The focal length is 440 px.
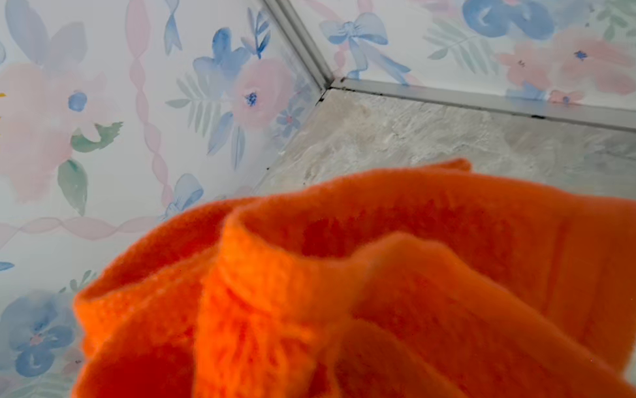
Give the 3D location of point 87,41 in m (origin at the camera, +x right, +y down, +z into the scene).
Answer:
(-0.346, -0.221, 0.600)

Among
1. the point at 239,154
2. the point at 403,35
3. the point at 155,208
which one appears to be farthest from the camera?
the point at 239,154

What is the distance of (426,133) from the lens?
0.693 metres

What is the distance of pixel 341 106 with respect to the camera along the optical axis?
2.709 feet

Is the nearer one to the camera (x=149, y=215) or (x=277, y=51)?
(x=149, y=215)

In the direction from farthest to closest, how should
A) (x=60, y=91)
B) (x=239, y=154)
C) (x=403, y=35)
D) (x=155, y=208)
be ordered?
(x=239, y=154)
(x=155, y=208)
(x=403, y=35)
(x=60, y=91)

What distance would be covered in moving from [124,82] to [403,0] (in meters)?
0.431

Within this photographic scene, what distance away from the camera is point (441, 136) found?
675mm

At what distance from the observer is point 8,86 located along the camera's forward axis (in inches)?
21.15

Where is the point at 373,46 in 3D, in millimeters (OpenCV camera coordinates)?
(84, -238, 755)

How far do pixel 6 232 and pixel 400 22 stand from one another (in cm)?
65.4

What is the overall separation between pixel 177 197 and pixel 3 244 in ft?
0.954

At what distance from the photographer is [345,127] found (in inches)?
31.00

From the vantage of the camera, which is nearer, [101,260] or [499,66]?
[499,66]

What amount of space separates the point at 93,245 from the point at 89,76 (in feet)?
0.851

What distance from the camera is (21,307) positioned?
0.625 metres

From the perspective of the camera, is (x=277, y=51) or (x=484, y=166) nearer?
(x=484, y=166)

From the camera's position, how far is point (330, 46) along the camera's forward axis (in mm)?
832

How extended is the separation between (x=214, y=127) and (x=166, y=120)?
9.8 cm

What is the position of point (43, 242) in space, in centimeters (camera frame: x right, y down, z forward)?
(-43.2, 6.5, 62.2)

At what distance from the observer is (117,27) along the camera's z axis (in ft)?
2.055

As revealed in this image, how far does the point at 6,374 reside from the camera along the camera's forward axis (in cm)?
63.6

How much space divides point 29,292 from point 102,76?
1.118ft
